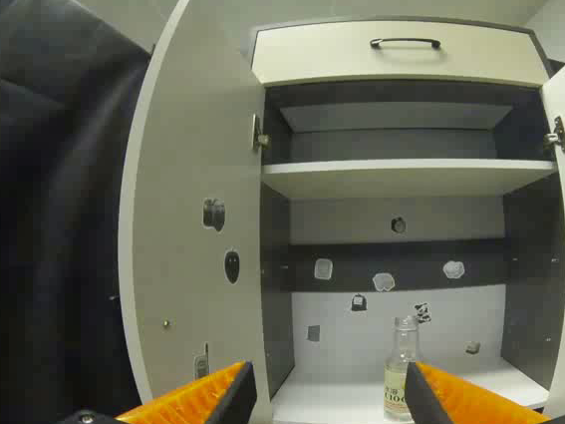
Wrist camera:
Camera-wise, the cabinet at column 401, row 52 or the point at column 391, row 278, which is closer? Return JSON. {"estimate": "cabinet at column 401, row 52"}
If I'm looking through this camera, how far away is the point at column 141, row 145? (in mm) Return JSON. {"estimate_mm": 211}
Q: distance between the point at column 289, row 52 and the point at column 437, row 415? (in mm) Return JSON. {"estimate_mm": 558}
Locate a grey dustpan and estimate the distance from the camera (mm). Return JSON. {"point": null, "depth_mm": null}
